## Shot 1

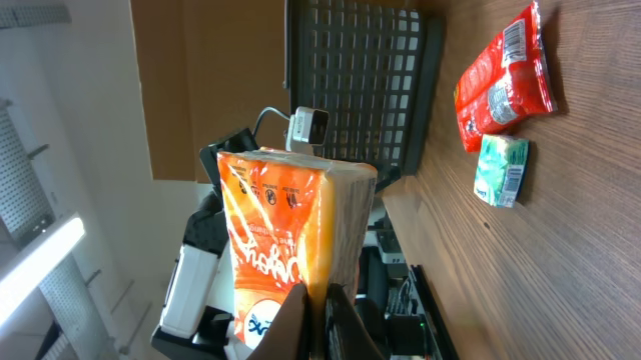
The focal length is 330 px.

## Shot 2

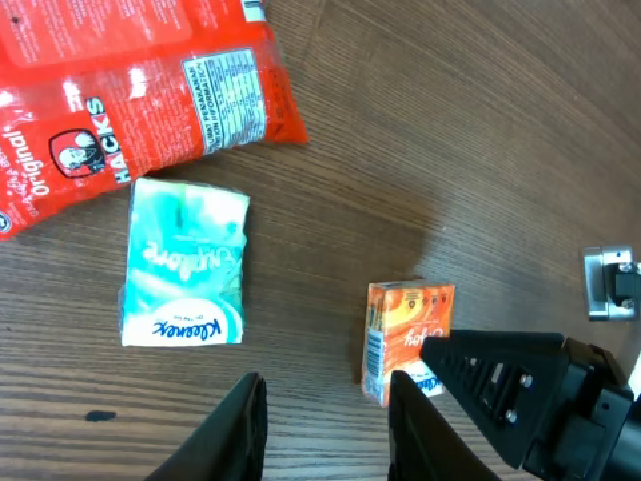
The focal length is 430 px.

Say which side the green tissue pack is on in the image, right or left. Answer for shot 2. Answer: Left.
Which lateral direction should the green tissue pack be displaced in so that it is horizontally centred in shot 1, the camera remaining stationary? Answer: Left.
